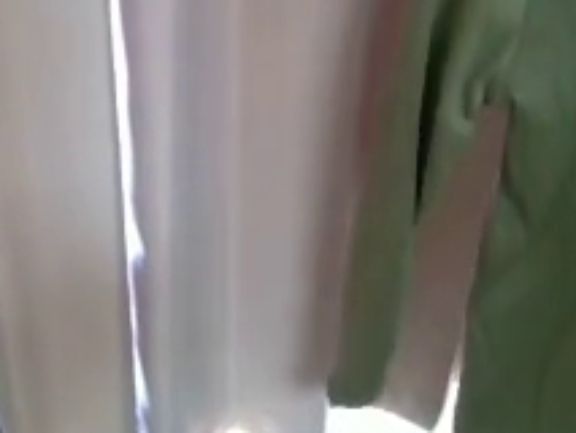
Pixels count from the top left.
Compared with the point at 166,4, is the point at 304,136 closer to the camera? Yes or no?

no

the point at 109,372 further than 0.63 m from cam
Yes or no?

yes

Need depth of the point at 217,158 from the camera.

0.811 m

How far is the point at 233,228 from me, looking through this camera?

0.897 m

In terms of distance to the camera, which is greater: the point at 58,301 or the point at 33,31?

the point at 58,301

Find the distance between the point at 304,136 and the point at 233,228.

0.136 m

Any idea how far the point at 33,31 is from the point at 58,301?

0.318 m

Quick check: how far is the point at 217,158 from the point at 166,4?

0.213 m

